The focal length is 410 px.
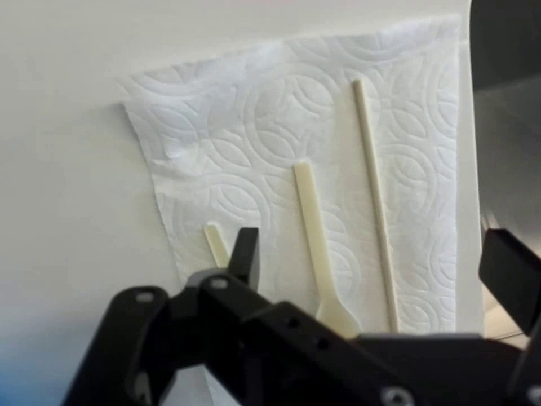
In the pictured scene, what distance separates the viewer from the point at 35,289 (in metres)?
0.26

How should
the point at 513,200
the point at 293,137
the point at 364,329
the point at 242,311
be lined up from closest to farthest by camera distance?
1. the point at 242,311
2. the point at 293,137
3. the point at 364,329
4. the point at 513,200

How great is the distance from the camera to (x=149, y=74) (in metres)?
0.20

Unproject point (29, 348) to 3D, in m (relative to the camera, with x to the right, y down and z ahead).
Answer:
(-0.154, 0.093, 0.273)

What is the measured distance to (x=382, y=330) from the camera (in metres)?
0.29

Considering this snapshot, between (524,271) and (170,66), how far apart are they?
0.568 feet

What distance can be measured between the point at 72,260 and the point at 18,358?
3.24 inches

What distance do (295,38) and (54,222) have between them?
169 millimetres

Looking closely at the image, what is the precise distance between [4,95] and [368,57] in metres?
0.19

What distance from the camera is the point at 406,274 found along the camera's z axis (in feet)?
0.90

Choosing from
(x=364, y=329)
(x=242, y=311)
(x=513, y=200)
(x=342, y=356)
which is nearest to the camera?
(x=342, y=356)

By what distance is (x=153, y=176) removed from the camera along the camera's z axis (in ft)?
0.78

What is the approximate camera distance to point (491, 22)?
380 mm

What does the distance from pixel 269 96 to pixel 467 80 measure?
0.375 feet

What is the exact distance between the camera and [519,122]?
42.0 cm

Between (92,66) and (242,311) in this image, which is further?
(92,66)

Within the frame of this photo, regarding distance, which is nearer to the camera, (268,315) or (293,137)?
(268,315)

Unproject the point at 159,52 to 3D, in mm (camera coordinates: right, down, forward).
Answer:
(-57, -77, 215)

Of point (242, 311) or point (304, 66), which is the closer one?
point (242, 311)

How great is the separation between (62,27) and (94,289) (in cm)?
14.9

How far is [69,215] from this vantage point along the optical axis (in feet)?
0.80

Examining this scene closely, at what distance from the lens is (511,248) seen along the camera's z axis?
13.6 centimetres

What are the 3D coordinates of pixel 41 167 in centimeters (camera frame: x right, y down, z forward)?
(-12.4, -1.9, 23.1)
